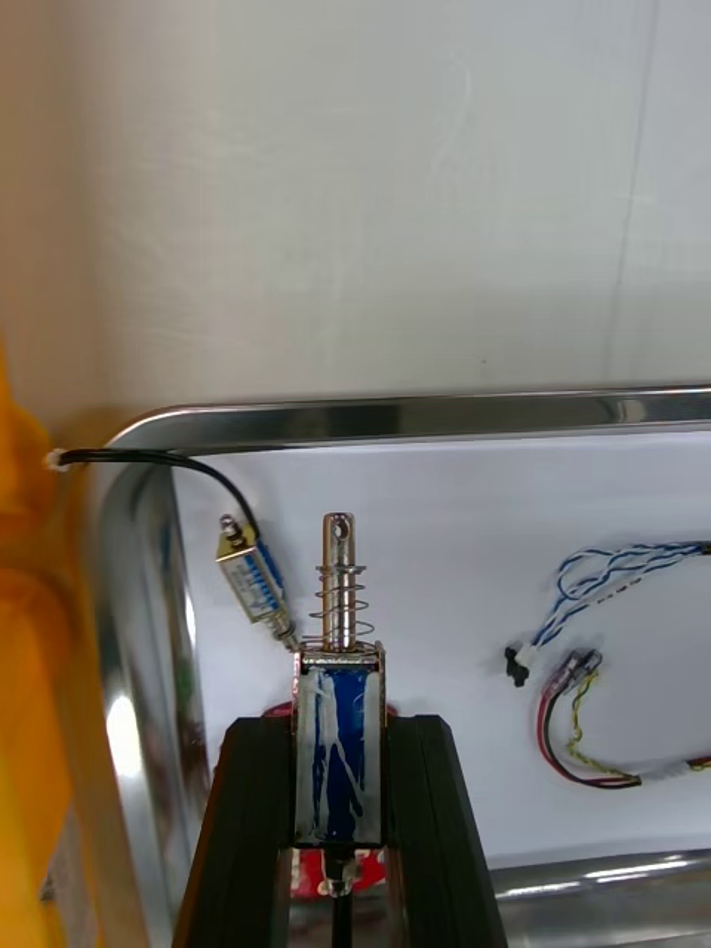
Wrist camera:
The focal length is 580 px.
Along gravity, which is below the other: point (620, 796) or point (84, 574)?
It's point (620, 796).

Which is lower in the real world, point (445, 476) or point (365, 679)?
Point (445, 476) is lower.

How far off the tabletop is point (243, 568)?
Its height is 1.9 cm.

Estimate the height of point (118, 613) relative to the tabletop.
It's 2.5 cm up.

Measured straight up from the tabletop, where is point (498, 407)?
Its height is 3.0 cm.

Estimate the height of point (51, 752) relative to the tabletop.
It's 1.5 cm up.

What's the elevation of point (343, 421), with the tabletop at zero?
It's 2.9 cm up.

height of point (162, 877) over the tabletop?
Its height is 2.2 cm.

